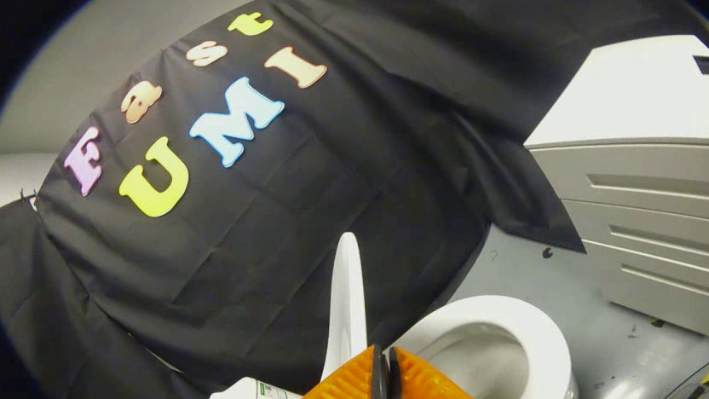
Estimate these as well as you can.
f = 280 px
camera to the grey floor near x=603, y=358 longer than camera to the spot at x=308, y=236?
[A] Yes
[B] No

[B] No

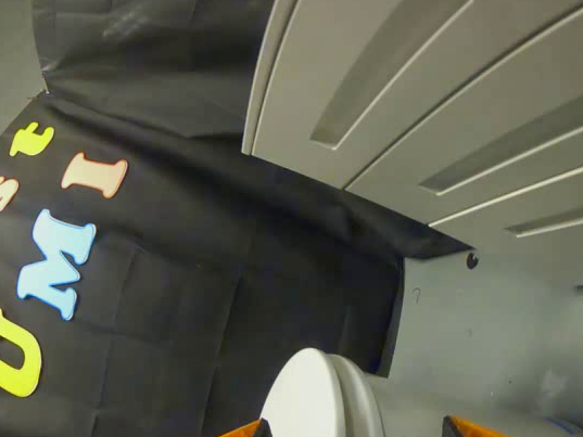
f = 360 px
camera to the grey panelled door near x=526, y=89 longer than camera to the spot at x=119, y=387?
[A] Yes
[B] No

[B] No

